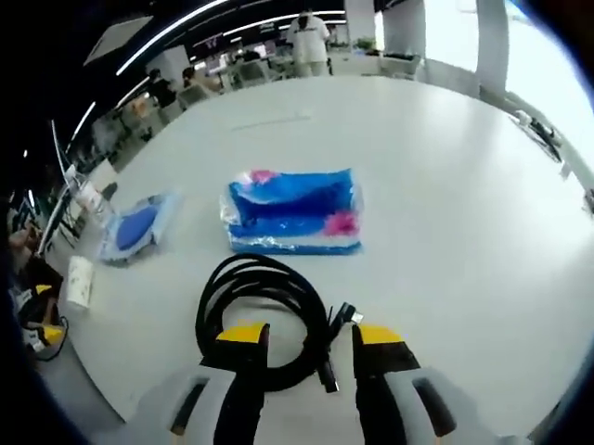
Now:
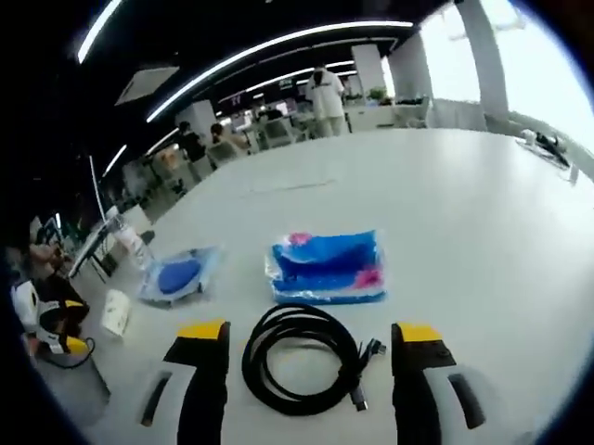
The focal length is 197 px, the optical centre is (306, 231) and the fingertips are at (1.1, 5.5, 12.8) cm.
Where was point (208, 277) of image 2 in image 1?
[162, 225]
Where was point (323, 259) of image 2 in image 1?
[288, 198]
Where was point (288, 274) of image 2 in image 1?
[247, 218]
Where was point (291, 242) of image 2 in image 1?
[253, 180]
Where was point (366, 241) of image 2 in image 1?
[340, 179]
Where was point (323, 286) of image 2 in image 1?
[287, 232]
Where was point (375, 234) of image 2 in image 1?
[351, 172]
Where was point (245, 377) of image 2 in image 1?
[199, 343]
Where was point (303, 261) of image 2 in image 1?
[265, 202]
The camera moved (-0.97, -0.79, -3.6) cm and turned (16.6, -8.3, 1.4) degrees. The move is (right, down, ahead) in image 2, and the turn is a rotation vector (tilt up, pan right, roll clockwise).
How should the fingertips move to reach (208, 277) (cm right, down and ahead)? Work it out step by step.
Same point in image 1: (162, 225)
Lens distortion: too large to triangulate
Depth by eye ≈ 28.5 cm
Right of the camera ≈ -15.9 cm
Down from the camera ≈ 7.4 cm
Offset = (right, down, depth) - fingertips = (-15.9, 7.4, 28.5) - (1.1, 5.5, 12.8) = (-17.0, 1.9, 15.7) cm
Between the fingers? no
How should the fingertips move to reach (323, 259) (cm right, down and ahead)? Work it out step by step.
Same point in image 1: (288, 198)
Lens distortion: small
Corrected for the turn = (288, 198) rotated by (-16.6, 8.3, -1.4) degrees = (317, 256)
Disparity in x = 317 - 323 = -6 px, too small to triangulate
Depth by eye ≈ 22.4 cm
Right of the camera = (x - centre x) * depth / focal length = (323 - 306) * 22.4 / 197 = 1.9 cm
Down from the camera = (y - centre y) * depth / focal length = (259 - 231) * 22.4 / 197 = 3.2 cm
Offset = (right, down, depth) - fingertips = (1.9, 3.2, 22.4) - (1.1, 5.5, 12.8) = (0.8, -2.3, 9.6) cm
Between the fingers? no
